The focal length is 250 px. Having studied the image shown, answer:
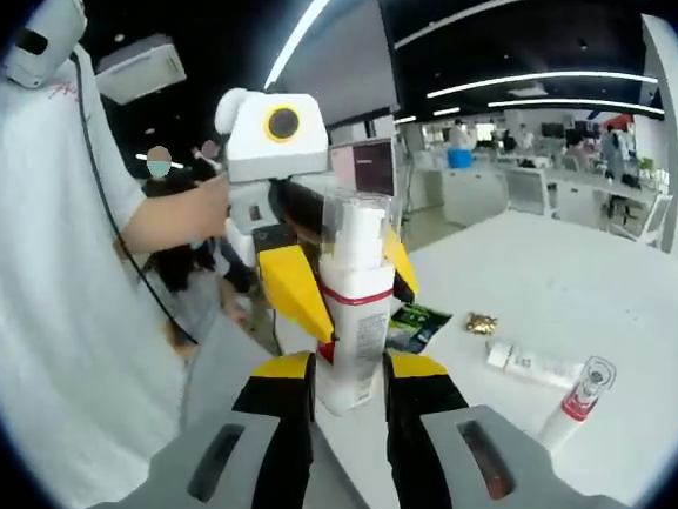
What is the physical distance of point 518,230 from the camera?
78.7 cm

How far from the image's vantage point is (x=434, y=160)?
120.16 inches

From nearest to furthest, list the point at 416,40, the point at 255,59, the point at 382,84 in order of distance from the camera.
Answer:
1. the point at 382,84
2. the point at 255,59
3. the point at 416,40

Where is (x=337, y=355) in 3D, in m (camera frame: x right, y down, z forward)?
(-0.001, 0.046, 0.108)

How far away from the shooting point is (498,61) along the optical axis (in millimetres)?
2572

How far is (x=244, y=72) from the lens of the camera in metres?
2.410

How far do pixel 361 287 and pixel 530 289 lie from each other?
0.590 meters

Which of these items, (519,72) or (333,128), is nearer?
(333,128)

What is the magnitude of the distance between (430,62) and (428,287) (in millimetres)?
4559

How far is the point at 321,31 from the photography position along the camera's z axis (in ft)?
1.928

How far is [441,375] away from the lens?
8.2cm

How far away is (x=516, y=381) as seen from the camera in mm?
280

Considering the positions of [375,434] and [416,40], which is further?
[416,40]

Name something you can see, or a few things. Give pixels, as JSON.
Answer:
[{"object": "desk", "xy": [589, 290]}]

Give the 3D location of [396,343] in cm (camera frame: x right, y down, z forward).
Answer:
(10.6, 16.8, 43.8)

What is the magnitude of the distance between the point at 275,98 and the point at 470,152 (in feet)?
10.884

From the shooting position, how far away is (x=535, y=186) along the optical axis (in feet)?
4.717

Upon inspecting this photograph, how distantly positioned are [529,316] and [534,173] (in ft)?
5.386
